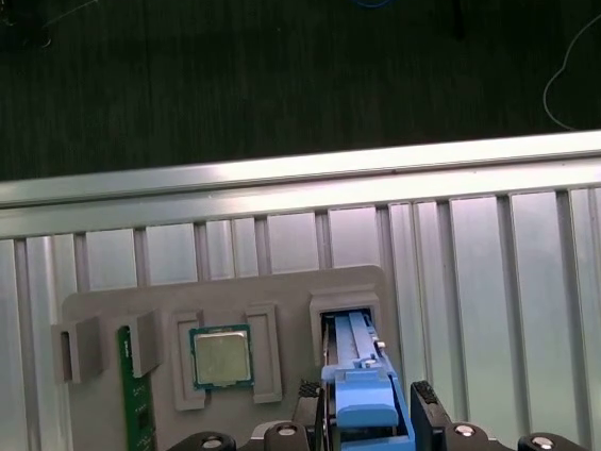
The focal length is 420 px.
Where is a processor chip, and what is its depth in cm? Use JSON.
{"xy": [221, 358], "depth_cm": 25.0}
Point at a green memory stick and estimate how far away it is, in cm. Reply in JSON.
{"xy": [133, 406], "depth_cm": 24.2}
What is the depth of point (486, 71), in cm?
109.6
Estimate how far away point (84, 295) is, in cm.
26.4
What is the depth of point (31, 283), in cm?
27.0
